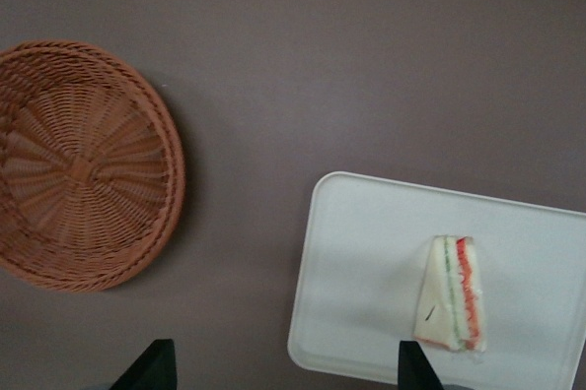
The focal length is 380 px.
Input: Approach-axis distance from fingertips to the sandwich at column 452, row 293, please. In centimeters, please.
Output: Around 26.8 centimeters forward.
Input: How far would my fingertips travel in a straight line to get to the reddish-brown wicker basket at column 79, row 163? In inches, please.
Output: 17.7 inches in a straight line.
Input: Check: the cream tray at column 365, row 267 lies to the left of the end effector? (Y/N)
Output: N.
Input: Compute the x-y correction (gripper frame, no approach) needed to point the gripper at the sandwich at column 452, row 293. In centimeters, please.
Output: In the end effector's frame, pointing the fingers straight at the sandwich at column 452, row 293 calls for a shift of 16.8 centimeters to the right and 7.6 centimeters down.
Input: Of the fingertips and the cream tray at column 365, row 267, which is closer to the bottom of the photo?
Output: The fingertips are closer to the bottom edge than the cream tray at column 365, row 267.
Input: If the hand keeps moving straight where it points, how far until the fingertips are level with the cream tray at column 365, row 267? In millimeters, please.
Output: Roughly 331 millimeters ahead of the tips.
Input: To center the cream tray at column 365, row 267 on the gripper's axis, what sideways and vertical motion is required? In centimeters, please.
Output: To center the cream tray at column 365, row 267 on the tool axis, the gripper moves 7.6 centimeters to the right and 6.2 centimeters down.
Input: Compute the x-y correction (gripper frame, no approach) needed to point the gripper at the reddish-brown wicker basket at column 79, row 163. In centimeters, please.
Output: Shift 28.9 centimeters to the left and 7.3 centimeters up.
